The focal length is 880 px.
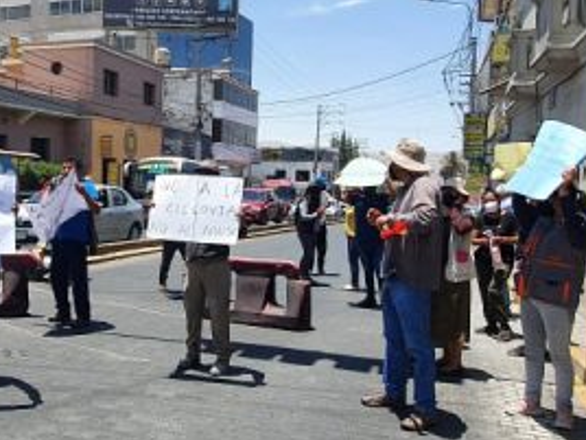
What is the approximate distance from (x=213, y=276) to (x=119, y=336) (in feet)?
6.67

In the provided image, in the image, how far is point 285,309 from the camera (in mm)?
9567

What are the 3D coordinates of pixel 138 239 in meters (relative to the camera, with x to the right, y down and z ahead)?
(-3.77, 0.48, 20.99)

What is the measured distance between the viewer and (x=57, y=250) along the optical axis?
874 cm

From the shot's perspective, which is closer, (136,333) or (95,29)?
(136,333)

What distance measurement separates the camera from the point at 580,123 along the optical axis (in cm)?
1415

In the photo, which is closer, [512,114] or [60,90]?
[512,114]

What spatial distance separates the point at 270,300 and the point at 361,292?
4.19 meters

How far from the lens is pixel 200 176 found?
7745 mm

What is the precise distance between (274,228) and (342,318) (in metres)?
24.1

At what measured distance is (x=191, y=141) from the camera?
56.2 m

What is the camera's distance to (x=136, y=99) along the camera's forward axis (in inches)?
1871

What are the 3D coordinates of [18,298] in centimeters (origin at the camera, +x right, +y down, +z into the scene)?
(-307, 88, 949)

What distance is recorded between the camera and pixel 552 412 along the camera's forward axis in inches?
255

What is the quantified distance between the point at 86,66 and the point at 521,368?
37.6 metres

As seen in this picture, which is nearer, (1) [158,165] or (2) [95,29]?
(1) [158,165]

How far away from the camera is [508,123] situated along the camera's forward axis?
29.1 metres

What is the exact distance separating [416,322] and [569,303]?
3.14 ft

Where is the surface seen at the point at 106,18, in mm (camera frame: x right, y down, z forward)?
(-10451, -11189, 47901)

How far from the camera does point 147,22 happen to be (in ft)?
159

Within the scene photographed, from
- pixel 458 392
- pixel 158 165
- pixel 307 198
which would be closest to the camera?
pixel 458 392

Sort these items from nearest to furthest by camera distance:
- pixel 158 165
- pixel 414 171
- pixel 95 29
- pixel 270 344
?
pixel 414 171 < pixel 270 344 < pixel 158 165 < pixel 95 29

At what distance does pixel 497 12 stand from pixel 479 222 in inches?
1115
